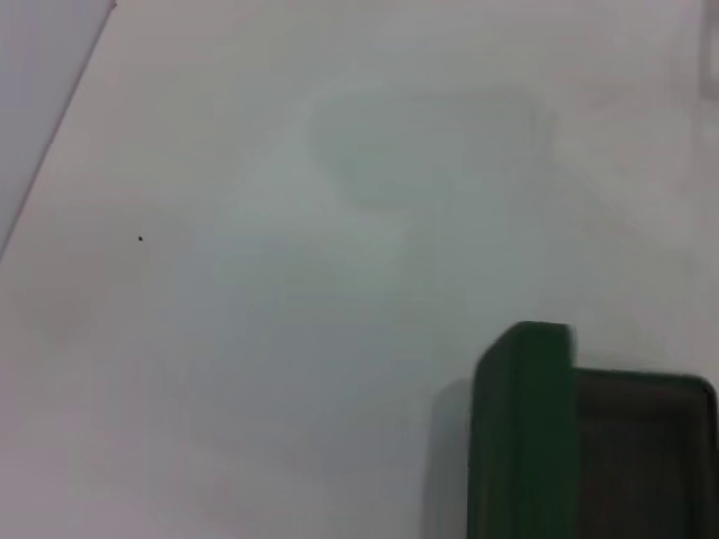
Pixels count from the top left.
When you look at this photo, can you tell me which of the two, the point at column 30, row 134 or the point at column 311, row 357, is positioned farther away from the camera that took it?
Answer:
the point at column 30, row 134
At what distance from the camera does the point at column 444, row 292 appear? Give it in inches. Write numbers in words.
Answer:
eleven inches
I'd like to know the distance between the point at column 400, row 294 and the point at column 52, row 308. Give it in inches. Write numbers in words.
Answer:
seven inches
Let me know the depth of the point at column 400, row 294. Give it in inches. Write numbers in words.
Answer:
eleven inches
